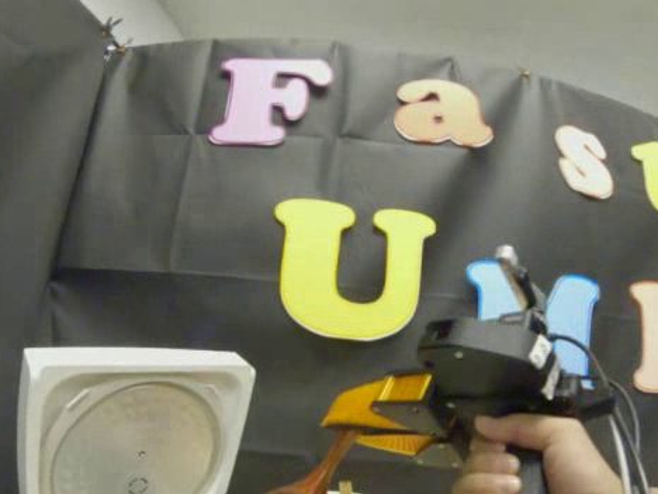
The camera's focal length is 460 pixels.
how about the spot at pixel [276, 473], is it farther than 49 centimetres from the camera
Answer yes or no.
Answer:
yes
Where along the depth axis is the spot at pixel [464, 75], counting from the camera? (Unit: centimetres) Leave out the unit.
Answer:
117.7
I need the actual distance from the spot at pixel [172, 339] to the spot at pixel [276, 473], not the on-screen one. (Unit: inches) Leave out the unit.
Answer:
16.1
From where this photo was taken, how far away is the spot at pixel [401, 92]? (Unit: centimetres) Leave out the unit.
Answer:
114.5
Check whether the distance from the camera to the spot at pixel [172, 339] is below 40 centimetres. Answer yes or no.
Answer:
no
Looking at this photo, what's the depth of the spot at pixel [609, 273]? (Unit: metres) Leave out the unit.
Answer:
1.024
